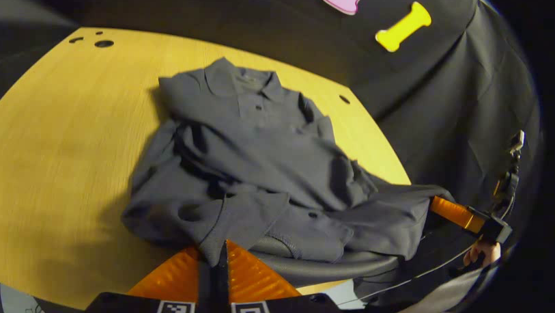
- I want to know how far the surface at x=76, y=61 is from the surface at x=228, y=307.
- 57.3cm
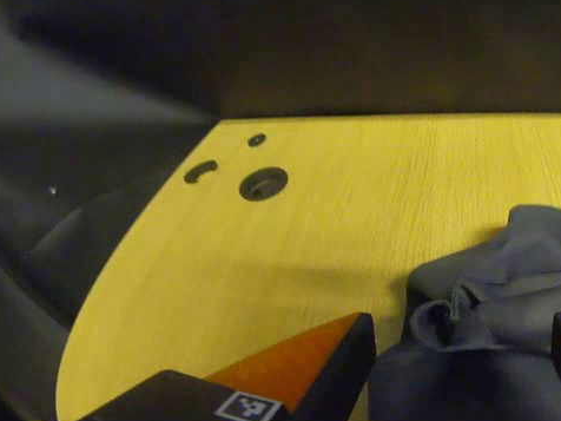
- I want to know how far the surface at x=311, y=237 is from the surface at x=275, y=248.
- 3.2cm
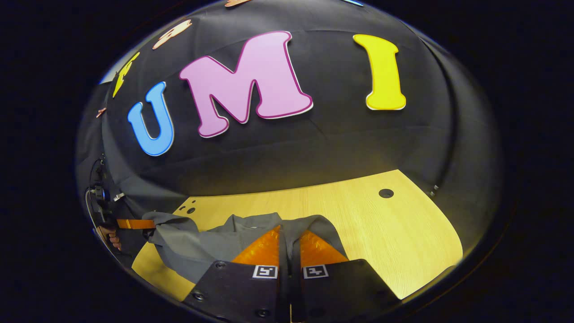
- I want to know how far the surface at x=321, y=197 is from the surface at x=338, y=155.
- 16.9cm
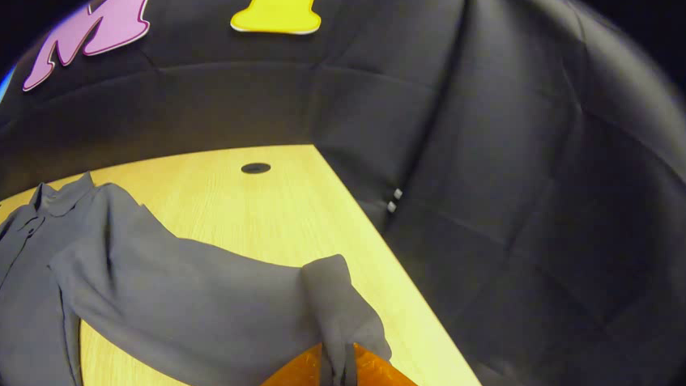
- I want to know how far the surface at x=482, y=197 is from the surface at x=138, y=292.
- 54.4cm
